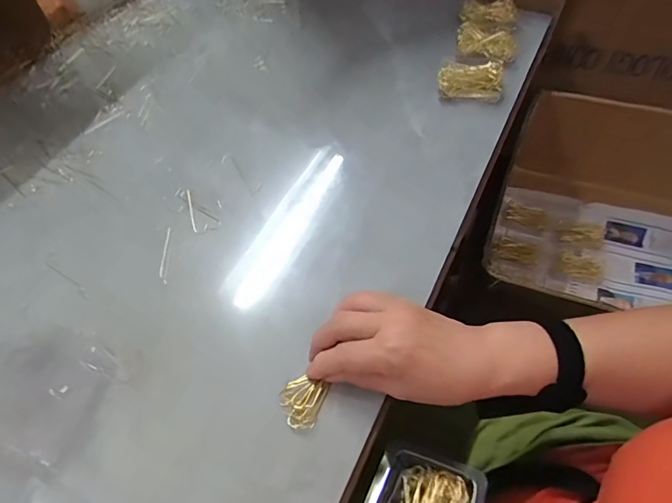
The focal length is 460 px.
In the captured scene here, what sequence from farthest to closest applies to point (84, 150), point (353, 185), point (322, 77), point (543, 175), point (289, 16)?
point (543, 175) > point (289, 16) > point (322, 77) > point (84, 150) > point (353, 185)

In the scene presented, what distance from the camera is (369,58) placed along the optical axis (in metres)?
0.616

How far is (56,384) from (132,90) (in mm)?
386

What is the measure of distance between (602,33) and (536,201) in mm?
275

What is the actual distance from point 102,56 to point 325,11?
0.326m

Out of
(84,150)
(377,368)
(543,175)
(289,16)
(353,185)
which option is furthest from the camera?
(543,175)

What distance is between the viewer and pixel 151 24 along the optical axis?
0.669 m

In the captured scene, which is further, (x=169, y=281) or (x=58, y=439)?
(x=169, y=281)

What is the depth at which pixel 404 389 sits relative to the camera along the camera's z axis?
333 mm

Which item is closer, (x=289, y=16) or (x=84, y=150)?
(x=84, y=150)

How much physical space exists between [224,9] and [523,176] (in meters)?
0.548

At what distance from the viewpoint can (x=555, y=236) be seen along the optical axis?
0.784 m

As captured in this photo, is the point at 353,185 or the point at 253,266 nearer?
the point at 253,266

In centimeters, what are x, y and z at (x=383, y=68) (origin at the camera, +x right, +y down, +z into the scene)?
(6.1, -23.4, 58.8)

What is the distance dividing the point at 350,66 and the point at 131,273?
14.88 inches

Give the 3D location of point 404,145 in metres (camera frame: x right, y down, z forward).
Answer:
(0.076, -0.119, 0.514)

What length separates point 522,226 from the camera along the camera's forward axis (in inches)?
31.42

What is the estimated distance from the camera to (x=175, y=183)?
482mm

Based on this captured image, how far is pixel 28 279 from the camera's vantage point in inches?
16.72

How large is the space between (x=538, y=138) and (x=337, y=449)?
1.929 feet

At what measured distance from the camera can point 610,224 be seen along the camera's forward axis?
0.780 metres

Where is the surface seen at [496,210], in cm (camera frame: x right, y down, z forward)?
(19.1, -4.9, 54.7)

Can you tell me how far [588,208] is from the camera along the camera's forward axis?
788 millimetres
